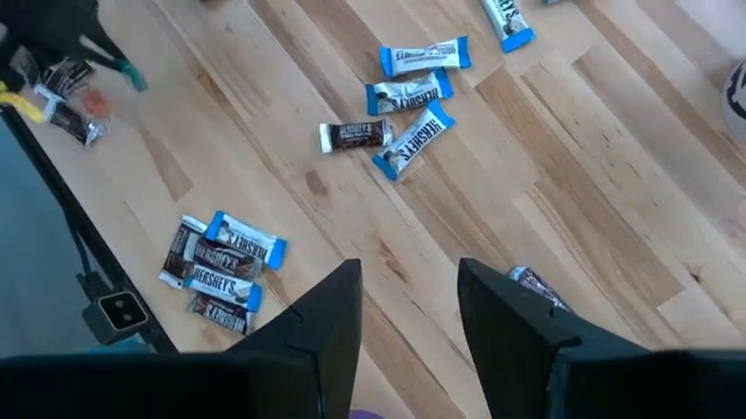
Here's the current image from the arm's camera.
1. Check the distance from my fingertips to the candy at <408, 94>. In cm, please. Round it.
32
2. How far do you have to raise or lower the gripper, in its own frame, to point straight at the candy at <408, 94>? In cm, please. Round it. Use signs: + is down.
-3
